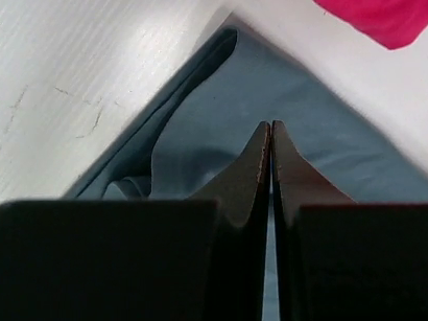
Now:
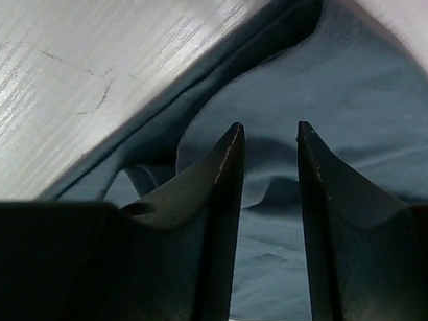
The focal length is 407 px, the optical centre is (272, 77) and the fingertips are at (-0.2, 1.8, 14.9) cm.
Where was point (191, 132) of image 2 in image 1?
[161, 143]
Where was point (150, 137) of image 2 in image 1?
[131, 152]
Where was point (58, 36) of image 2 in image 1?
[66, 75]
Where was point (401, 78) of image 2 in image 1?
[308, 91]
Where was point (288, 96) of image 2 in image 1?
[229, 110]
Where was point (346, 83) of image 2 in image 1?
[269, 96]
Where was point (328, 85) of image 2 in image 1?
[256, 98]
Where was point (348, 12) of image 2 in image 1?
[259, 43]
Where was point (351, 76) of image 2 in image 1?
[271, 90]
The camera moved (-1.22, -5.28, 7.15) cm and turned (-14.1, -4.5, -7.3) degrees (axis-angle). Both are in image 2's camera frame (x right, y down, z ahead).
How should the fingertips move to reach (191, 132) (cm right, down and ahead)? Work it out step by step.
Same point in image 1: (161, 143)
Lens distortion: small
With the camera's turn undone = (161, 143) rotated by (14.1, 4.5, 7.3) degrees = (194, 30)
Shift in y = 30 - 132 = -102 px
Pixels from centre = 30 - 77 = -47 px
Depth = (focal length * move down - pixels from centre * move ahead) / shift = (407 * (-5.28) - (-47) * 7.15) / (-102) = (-2148.96 - (-336.05)) / (-102) = -1812.91 / (-102) = 17.8 cm
Right of the camera = (x - centre x) * depth / focal length = (191 - 272) * 17.8 / 407 = -3.5 cm
Down from the camera = (y - centre y) * depth / focal length = (132 - 77) * 17.8 / 407 = 2.4 cm
From the fingertips = (right, down, depth) - fingertips = (-3.5, 2.4, 17.8) - (-0.2, 1.8, 14.9) = (-3.3, 0.6, 2.9) cm
Would closing now pinch that exact spot? no
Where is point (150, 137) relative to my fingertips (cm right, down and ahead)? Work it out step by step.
Same point in image 1: (131, 152)
Lens distortion: small
With the camera's turn undone = (131, 152) rotated by (14.1, 4.5, 7.3) degrees = (165, 35)
Shift in y = 35 - 137 = -102 px
Pixels from centre = 35 - 77 = -42 px
Depth = (focal length * move down - pixels from centre * move ahead) / shift = (407 * (-5.28) - (-42) * 7.15) / (-102) = (-2148.96 - (-300.3)) / (-102) = -1848.66 / (-102) = 18.1 cm
Right of the camera = (x - centre x) * depth / focal length = (150 - 272) * 18.1 / 407 = -5.4 cm
Down from the camera = (y - centre y) * depth / focal length = (137 - 77) * 18.1 / 407 = 2.7 cm
From the fingertips = (right, down, depth) - fingertips = (-5.4, 2.7, 18.1) - (-0.2, 1.8, 14.9) = (-5.2, 0.9, 3.2) cm
Would closing now pinch that exact spot? no
